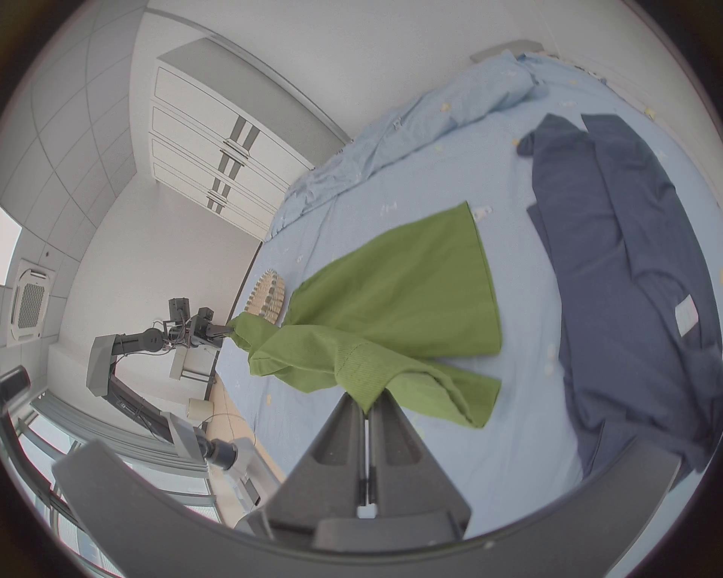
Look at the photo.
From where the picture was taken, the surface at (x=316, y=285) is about 47 centimetres away.
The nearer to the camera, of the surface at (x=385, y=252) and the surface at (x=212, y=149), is the surface at (x=385, y=252).
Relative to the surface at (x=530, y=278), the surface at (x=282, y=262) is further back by 64 centimetres.
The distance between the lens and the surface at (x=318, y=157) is 127 centimetres.
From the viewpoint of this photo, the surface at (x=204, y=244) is 283 centimetres away.
